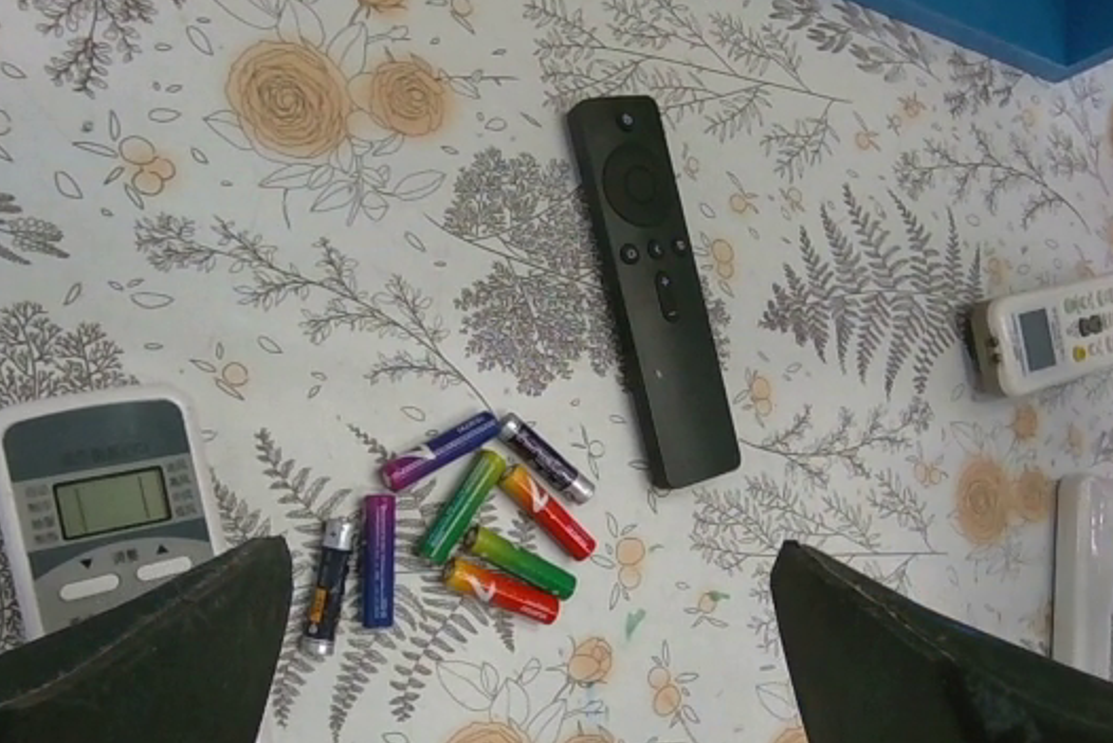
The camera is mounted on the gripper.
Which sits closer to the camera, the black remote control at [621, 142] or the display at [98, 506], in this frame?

The closer one is the display.

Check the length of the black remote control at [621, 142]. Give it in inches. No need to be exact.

Roughly 6 in.

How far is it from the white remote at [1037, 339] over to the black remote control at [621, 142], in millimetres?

243 mm

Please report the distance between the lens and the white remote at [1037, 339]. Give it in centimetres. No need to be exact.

It's about 41 cm away.

